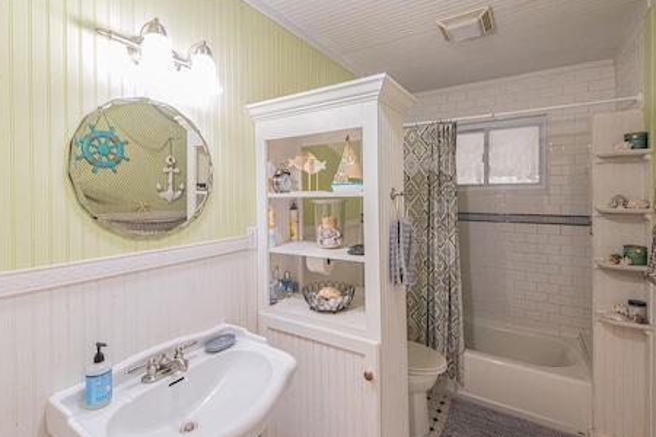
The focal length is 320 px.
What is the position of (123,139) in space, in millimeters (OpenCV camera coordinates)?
(-736, -296, 1146)

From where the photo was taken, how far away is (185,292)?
1405 mm

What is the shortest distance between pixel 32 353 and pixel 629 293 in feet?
8.89

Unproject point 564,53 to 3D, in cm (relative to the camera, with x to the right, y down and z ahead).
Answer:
(172, -121, 220)

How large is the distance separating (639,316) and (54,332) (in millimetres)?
2623

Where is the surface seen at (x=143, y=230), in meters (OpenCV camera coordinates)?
(-0.69, 0.03, 1.23)

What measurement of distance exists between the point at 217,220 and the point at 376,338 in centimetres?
87

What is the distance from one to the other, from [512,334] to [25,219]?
10.4 feet

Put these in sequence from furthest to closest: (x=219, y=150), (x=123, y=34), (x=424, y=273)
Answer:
1. (x=424, y=273)
2. (x=219, y=150)
3. (x=123, y=34)

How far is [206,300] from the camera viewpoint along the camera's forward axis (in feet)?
4.91

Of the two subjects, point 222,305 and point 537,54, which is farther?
point 537,54

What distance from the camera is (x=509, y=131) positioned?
2.73 metres

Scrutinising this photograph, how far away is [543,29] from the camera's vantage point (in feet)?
6.14

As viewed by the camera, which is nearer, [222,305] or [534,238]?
[222,305]

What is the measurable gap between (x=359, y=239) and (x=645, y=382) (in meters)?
1.71

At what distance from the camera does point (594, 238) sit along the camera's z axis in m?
1.92

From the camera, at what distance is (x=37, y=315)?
1.02 m

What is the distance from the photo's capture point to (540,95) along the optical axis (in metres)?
2.60

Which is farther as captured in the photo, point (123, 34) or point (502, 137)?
point (502, 137)

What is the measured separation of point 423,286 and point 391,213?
1.25 metres

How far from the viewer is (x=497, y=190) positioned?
2837 mm

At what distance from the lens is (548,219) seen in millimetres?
2659

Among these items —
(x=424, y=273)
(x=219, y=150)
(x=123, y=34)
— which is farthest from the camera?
(x=424, y=273)
